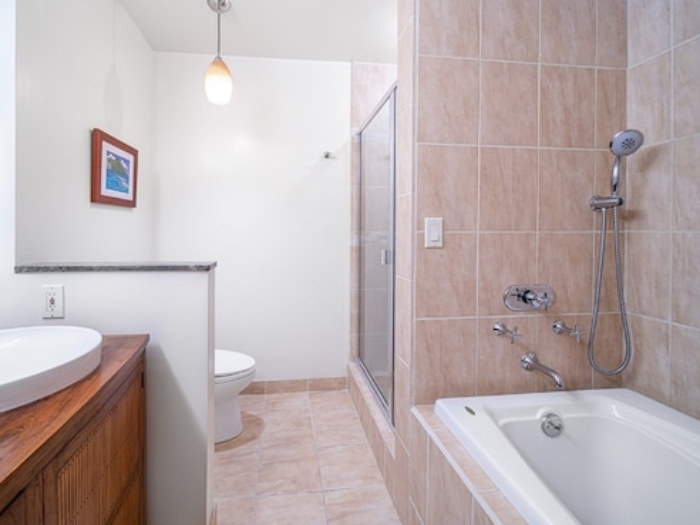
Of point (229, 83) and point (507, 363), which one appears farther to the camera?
point (229, 83)

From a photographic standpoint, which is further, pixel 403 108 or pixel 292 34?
pixel 292 34

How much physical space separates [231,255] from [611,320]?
2142 mm

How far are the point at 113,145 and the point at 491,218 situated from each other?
1.88m

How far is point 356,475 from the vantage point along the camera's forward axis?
1.74m

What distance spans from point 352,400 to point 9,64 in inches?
96.6

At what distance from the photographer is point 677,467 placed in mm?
1179

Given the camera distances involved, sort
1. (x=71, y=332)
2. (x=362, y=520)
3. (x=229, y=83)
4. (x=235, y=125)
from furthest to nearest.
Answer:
(x=235, y=125) → (x=229, y=83) → (x=362, y=520) → (x=71, y=332)

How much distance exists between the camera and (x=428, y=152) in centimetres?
132

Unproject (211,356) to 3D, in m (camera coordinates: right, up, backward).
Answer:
(-0.52, -0.34, -1.24)

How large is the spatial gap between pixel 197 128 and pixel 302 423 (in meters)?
2.11

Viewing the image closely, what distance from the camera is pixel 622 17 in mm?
1450

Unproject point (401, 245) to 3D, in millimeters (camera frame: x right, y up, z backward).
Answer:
(208, 77, -1479)

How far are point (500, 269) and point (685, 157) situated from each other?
0.70 metres

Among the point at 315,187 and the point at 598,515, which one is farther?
the point at 315,187

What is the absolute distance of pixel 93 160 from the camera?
60.9 inches

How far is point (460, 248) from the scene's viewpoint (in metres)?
1.37

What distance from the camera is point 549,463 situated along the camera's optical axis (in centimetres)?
129

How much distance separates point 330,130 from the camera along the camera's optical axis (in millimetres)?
2495

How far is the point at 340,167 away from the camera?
2.53m

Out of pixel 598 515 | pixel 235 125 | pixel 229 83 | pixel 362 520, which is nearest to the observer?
pixel 598 515

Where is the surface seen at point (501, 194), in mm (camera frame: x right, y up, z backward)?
(574, 269, -1384)

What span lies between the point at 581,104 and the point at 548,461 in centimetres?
133
